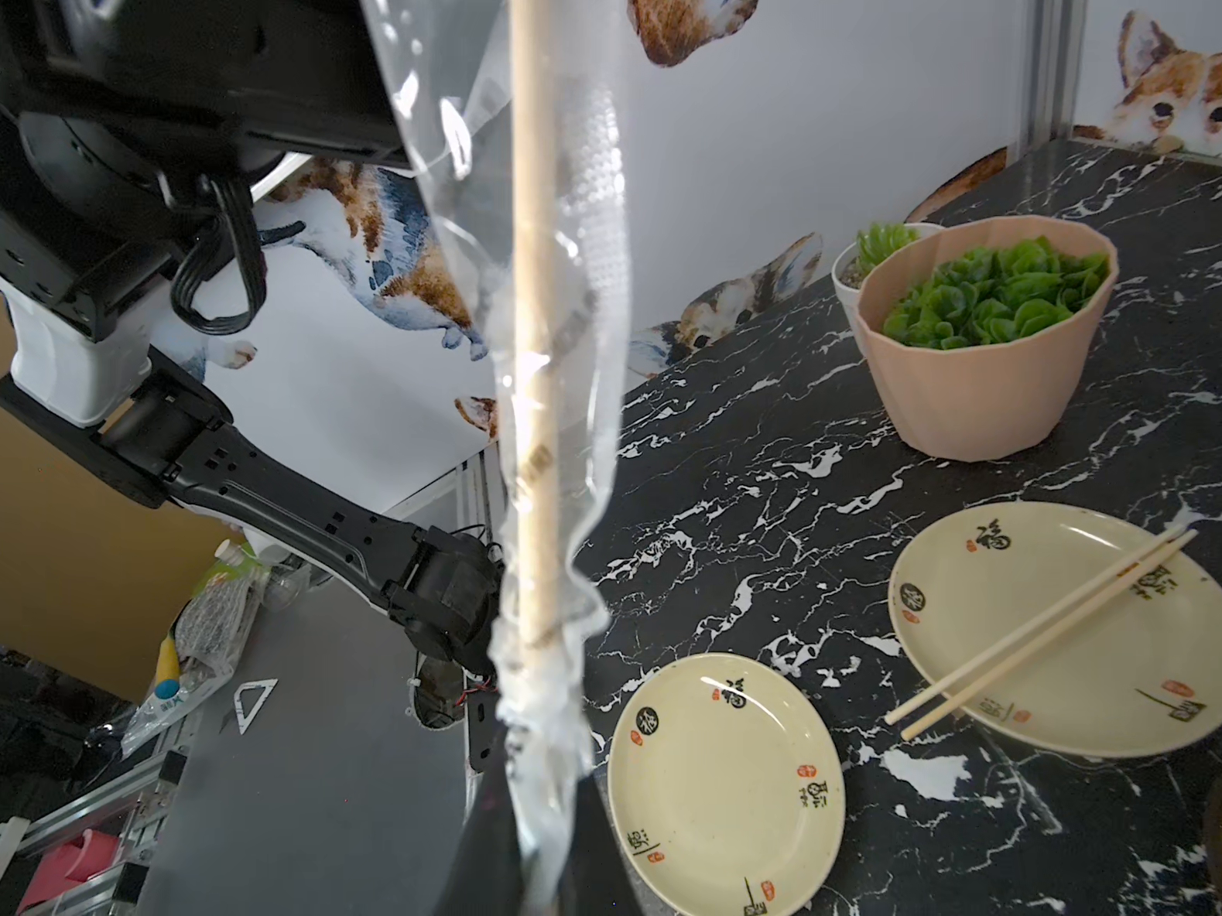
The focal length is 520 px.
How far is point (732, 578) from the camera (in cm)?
43.7
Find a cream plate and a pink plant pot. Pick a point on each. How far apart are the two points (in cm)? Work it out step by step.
Cream plate: at (723, 763), depth ~ 35.2 cm
Pink plant pot: at (977, 401), depth ~ 34.3 cm
Gap in the image plane ~ 28.1 cm
Depth gap = 35.2 - 34.3 = 0.9 cm
Straight-line distance = sqrt(gap in the image plane**2 + depth gap**2) = sqrt(28.1**2 + 0.9**2) = 28.1 cm
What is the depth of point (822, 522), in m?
0.426
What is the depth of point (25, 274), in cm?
17.7
